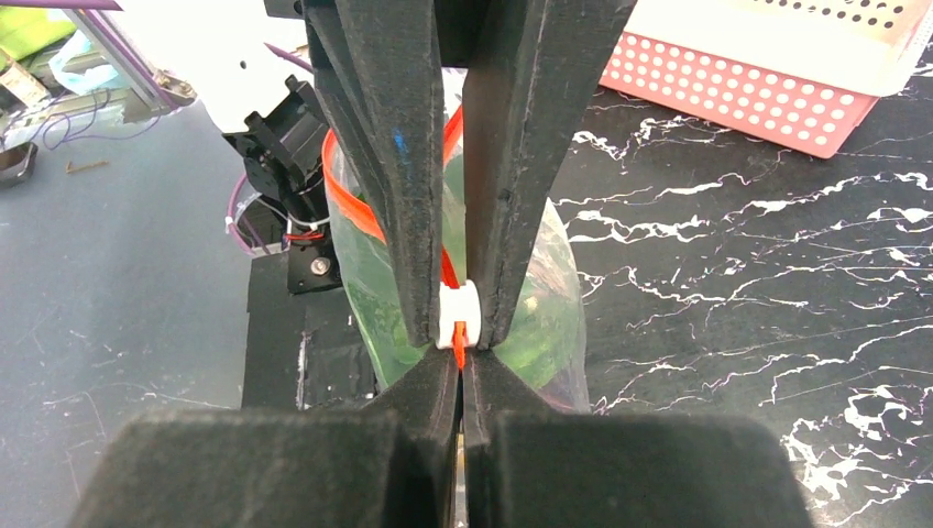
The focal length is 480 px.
The Euclidean distance from the gripper fingertips to the small white slider @ 459,306 is 4.3 centimeters.
